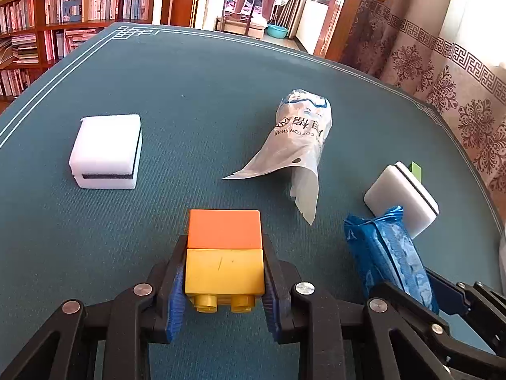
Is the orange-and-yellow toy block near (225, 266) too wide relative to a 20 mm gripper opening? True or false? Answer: true
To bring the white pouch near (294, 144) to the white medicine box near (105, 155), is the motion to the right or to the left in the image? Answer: left
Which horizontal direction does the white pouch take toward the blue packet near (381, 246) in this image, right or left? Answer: right
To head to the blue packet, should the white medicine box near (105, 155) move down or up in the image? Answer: down
